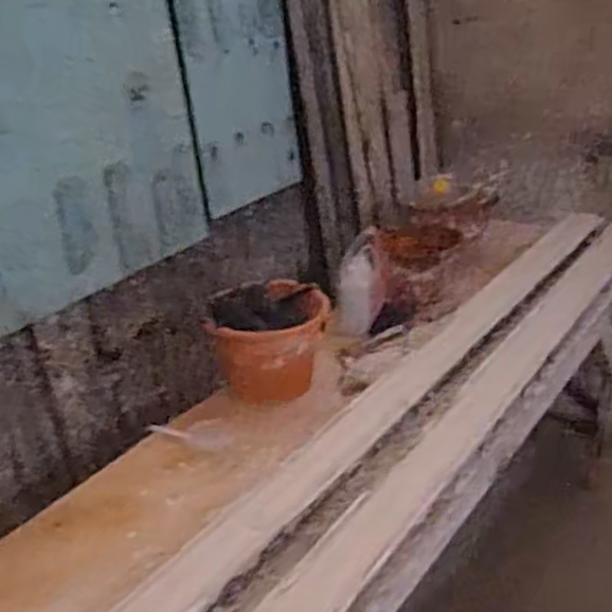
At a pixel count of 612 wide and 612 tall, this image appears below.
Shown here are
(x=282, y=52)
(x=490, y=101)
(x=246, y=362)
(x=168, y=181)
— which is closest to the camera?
(x=246, y=362)

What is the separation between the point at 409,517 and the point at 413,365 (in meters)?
0.517

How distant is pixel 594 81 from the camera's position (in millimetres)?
2477

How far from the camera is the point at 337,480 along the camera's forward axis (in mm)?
1267

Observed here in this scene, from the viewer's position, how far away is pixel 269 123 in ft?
7.323

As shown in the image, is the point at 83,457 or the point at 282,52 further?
the point at 282,52

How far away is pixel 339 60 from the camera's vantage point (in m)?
2.215

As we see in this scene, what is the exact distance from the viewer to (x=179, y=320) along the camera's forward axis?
209.6 centimetres

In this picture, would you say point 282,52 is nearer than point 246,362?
No

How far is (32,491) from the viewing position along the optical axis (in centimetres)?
185.6

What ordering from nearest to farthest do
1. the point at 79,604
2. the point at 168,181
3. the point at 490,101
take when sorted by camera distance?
1. the point at 79,604
2. the point at 168,181
3. the point at 490,101

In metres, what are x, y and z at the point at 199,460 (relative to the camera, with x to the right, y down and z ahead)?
(-0.200, 0.289, 1.345)

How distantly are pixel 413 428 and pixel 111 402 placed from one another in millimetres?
931

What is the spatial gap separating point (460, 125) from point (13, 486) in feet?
6.471

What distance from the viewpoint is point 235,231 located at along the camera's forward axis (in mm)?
2249

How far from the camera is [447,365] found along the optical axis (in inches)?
63.41

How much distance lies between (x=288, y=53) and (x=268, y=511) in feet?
5.079

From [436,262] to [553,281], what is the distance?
1.042 ft

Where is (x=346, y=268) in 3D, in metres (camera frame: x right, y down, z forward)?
(0.099, -0.092, 1.818)

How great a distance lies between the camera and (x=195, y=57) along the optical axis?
1944 mm

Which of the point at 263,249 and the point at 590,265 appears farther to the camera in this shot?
the point at 263,249

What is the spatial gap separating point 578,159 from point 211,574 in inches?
81.93

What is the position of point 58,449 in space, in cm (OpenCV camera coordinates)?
(-65.8, 38.2, 189.0)
